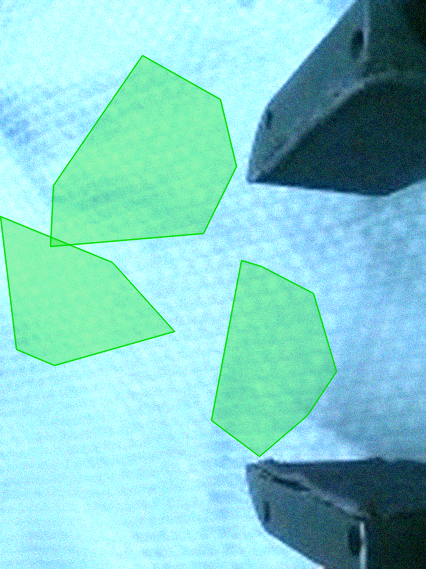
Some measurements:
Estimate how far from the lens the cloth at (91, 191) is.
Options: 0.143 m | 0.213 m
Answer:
0.143 m
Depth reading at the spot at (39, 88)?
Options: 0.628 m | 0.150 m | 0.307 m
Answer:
0.150 m
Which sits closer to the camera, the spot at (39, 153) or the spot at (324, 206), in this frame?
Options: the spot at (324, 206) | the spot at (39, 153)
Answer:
the spot at (324, 206)
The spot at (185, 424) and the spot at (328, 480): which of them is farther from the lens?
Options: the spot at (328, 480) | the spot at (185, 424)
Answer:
the spot at (185, 424)
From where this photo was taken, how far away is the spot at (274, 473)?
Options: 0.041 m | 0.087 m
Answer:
0.087 m
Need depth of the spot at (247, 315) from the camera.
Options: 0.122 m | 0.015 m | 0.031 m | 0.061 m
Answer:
0.122 m
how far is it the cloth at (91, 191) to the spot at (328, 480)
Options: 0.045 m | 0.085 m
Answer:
0.085 m
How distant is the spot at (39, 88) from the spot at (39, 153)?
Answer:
0.013 m
